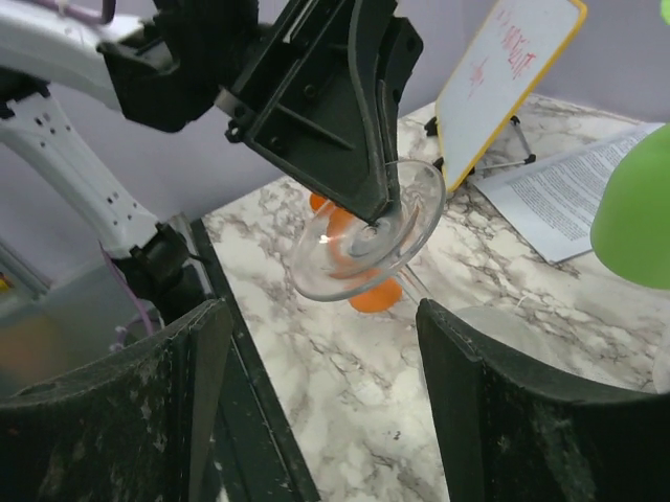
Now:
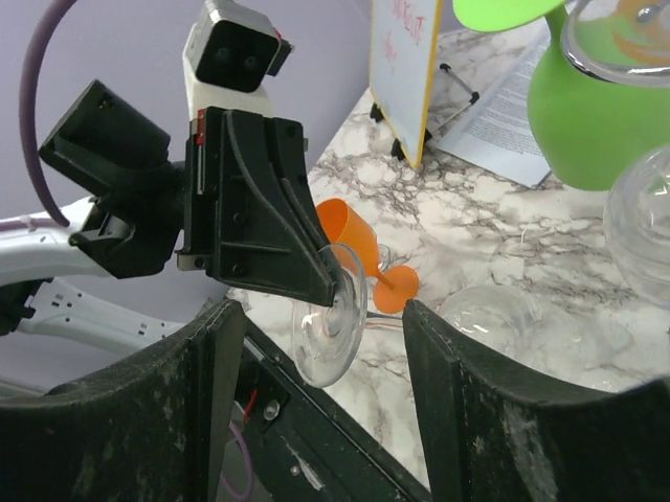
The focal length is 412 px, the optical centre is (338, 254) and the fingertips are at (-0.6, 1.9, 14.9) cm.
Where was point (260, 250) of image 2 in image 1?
[317, 133]
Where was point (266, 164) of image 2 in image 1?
[374, 53]
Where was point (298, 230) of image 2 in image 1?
[376, 130]
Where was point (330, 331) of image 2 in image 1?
[353, 250]
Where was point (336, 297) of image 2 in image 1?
[383, 219]
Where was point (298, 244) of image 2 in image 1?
[370, 142]
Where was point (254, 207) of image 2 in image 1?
[334, 90]
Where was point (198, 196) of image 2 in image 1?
[281, 44]
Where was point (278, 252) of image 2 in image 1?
[339, 144]
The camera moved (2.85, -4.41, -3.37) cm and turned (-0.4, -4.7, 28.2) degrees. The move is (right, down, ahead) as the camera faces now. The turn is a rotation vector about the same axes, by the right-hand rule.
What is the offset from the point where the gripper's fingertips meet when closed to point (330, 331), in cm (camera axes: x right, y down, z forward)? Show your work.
In image 1: (353, 250)
Lens distortion: small
Without the rotation = (353, 250) rotated by (0.4, 4.7, -28.2) degrees = (381, 232)
Parallax in y = 232 - 331 = -99 px
Pixels from centre = 232 - 254 = -22 px
Depth = (focal length · move down - pixels from centre · move ahead) / parallax = (412 · (-4.41) - (-22) · (-3.37)) / (-99) = (-1816.92 - 74.14) / (-99) = -1891.06 / (-99) = 19.1 cm
Right of the camera = (x - centre x) · depth / focal length = (330 - 338) · 19.1 / 412 = -0.4 cm
Down from the camera = (y - centre y) · depth / focal length = (331 - 254) · 19.1 / 412 = 3.6 cm
From the fingertips = (right, down, depth) - fingertips = (-0.4, 3.6, 19.1) - (-0.6, 1.9, 14.9) = (0.2, 1.7, 4.2) cm
Would closing now pinch that exact spot? no
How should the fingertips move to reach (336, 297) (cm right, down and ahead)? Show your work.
In image 1: (383, 219)
Lens distortion: small
Without the rotation = (383, 219) rotated by (0.4, 4.7, -28.2) degrees = (393, 190)
Parallax in y = 190 - 297 = -107 px
Pixels from centre = 190 - 254 = -64 px
Depth = (focal length · move down - pixels from centre · move ahead) / parallax = (412 · (-4.41) - (-64) · (-3.37)) / (-107) = (-1816.92 - 215.68) / (-107) = -2032.6 / (-107) = 19.0 cm
Right of the camera = (x - centre x) · depth / focal length = (336 - 338) · 19.0 / 412 = -0.1 cm
Down from the camera = (y - centre y) · depth / focal length = (297 - 254) · 19.0 / 412 = 2.0 cm
From the fingertips = (right, down, depth) - fingertips = (-0.1, 2.0, 19.0) - (-0.6, 1.9, 14.9) = (0.5, 0.1, 4.1) cm
Would closing now pinch that exact spot? no
